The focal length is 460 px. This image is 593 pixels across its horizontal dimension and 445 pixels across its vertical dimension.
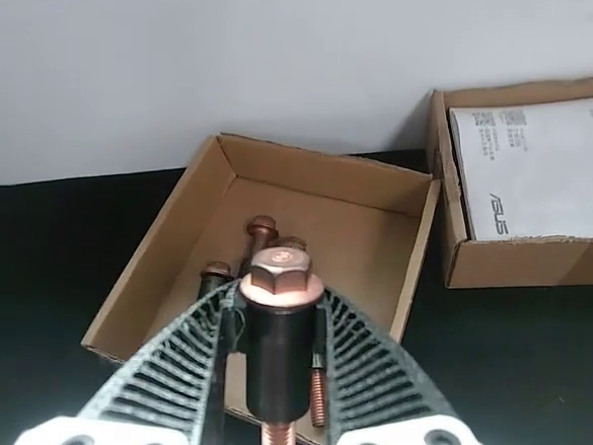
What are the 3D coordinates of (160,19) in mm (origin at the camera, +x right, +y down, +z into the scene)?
(-78, -116, 264)

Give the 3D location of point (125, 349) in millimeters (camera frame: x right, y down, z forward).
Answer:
(-102, 75, 273)

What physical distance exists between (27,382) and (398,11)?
1.040ft

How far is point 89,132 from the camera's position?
1.109 feet

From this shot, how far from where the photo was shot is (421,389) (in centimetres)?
9.1

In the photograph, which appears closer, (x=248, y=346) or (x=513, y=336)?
(x=248, y=346)

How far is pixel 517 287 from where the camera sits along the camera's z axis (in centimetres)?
27.0

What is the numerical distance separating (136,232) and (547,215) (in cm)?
26.8

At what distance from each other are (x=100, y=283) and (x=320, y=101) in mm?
197

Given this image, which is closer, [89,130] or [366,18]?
[366,18]

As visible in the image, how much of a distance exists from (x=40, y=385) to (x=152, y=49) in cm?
22.0

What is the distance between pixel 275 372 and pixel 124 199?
10.91 inches

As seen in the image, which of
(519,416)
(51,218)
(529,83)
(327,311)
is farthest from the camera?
(51,218)

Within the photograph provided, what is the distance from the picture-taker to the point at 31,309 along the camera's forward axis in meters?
0.319

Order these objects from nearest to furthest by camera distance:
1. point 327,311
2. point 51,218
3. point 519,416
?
point 327,311 → point 519,416 → point 51,218

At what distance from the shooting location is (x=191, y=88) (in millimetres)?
303

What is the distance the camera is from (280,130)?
1.086ft

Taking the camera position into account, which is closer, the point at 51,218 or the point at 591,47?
the point at 591,47

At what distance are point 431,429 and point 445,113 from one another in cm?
24.7

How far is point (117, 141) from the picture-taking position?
0.345 meters

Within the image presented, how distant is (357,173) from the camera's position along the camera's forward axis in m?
0.299

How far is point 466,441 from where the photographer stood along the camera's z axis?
7.8 centimetres

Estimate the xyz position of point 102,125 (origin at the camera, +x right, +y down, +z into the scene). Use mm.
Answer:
(-140, -70, 332)
